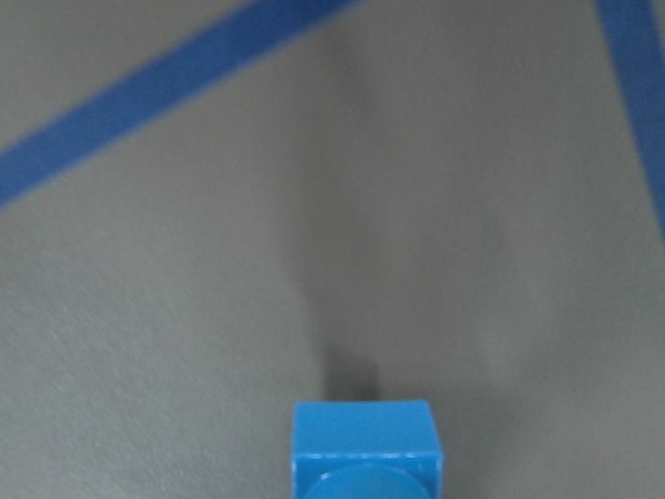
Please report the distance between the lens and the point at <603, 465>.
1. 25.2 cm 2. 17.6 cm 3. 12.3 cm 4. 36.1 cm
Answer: 2. 17.6 cm
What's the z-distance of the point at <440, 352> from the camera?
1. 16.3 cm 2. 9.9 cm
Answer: 1. 16.3 cm
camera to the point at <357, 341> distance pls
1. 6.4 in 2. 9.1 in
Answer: 1. 6.4 in
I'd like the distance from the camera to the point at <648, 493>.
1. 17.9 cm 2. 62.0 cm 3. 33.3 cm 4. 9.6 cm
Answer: 1. 17.9 cm
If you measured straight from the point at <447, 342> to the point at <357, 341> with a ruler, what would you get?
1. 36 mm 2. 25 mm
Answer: 2. 25 mm
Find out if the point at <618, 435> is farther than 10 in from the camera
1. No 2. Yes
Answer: 1. No
